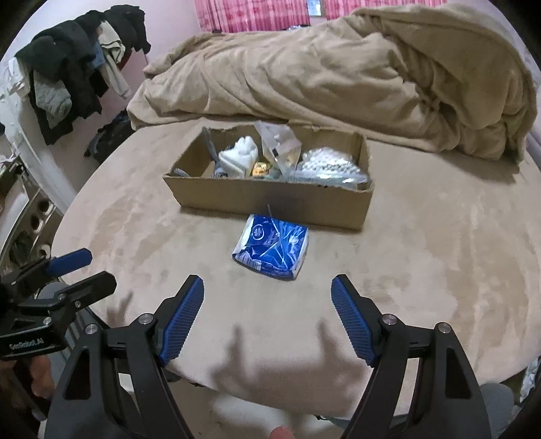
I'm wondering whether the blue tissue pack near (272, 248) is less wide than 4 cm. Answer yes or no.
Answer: No
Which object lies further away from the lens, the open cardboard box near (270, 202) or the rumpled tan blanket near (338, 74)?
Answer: The rumpled tan blanket
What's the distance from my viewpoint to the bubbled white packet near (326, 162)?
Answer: Around 22.9 cm
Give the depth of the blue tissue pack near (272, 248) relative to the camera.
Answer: Around 21.1 cm
